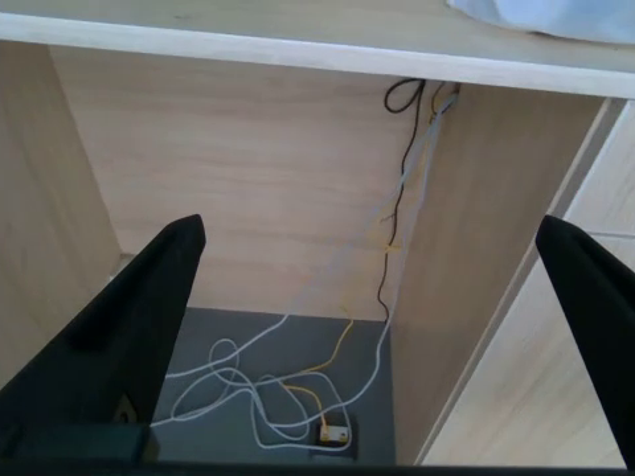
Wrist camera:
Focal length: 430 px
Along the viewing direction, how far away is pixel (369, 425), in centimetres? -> Roughly 110.2 centimetres from the viewpoint.
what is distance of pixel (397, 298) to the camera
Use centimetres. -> 116.7 centimetres, roughly.
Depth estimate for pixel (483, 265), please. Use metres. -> Its depth is about 0.594 metres.
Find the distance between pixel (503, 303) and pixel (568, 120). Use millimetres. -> That's roughly 219 millimetres.
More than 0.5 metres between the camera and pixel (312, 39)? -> No
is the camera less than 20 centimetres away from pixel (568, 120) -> No
